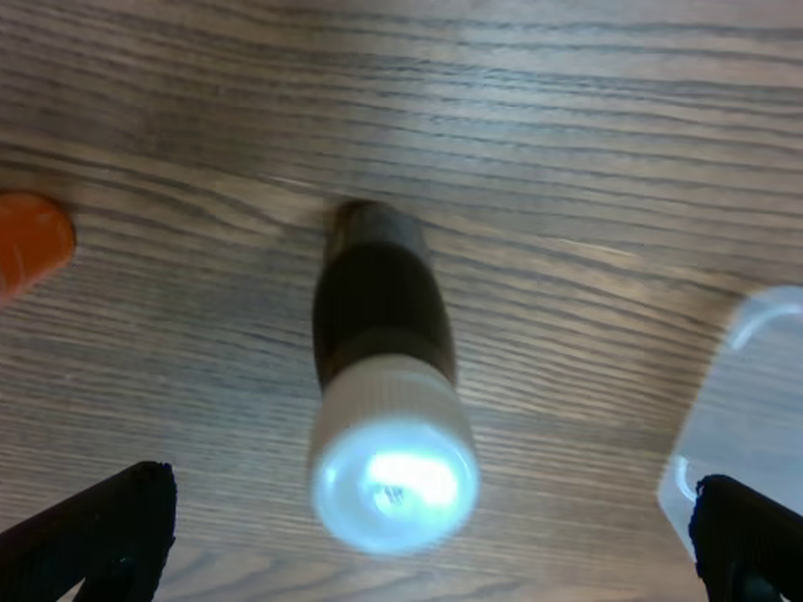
the white cap how wide
[centimeters] Roughly is fine. Around 3 centimetres
